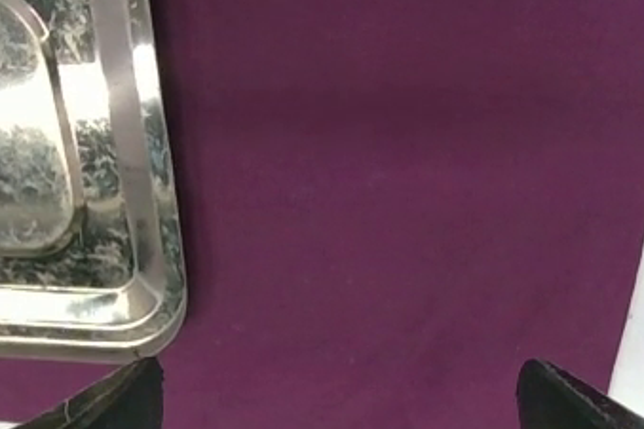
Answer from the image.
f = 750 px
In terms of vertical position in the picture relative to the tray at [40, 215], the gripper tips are further down.
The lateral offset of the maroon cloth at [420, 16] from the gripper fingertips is 2.2 cm to the right.
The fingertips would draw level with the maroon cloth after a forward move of 10.5 cm.
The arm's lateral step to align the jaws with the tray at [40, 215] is 10.2 cm to the left.
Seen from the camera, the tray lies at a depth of 25.1 cm.
